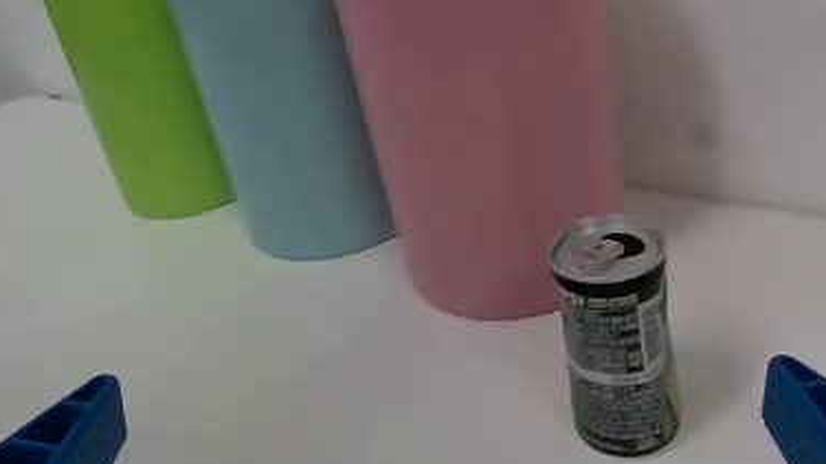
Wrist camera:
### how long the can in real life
about 112mm

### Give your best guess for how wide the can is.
about 45mm

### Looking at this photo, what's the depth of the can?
about 361mm

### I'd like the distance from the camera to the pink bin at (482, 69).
about 455mm

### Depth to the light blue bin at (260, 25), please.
about 551mm

